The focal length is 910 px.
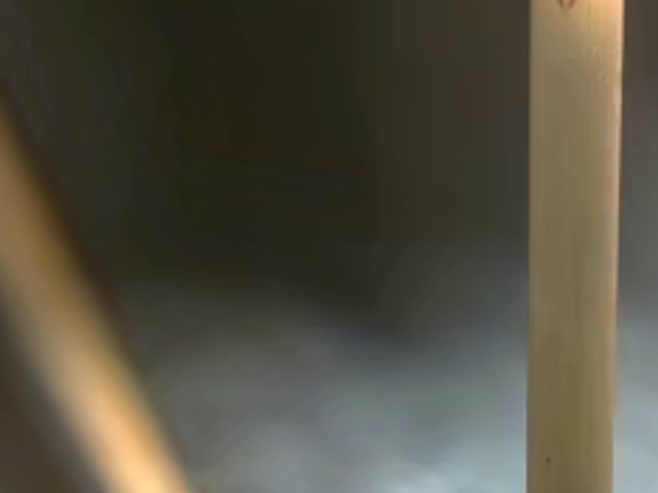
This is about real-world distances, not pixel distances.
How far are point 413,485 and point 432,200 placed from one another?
0.05m

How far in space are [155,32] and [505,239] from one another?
0.07 m

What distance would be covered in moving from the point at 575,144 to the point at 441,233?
7.8cm

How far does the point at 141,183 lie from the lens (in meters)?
0.16

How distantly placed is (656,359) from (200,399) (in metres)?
0.08

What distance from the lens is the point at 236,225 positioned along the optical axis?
0.532 ft

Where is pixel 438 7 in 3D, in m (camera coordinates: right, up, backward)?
(0.019, 0.040, -0.155)

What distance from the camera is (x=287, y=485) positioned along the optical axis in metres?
0.17

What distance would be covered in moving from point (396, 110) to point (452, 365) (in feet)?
0.15

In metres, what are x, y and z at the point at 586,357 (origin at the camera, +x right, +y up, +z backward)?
(0.024, -0.010, -0.081)

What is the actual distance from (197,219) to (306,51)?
34mm

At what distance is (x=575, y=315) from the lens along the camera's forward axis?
0.265 feet

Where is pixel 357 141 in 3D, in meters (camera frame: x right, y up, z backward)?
(0.005, 0.018, -0.158)

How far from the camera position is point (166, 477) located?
6.57 inches

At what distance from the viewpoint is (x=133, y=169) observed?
16.3cm

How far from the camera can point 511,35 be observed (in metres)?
0.15

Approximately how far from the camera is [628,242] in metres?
0.15

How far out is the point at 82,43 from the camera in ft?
0.53
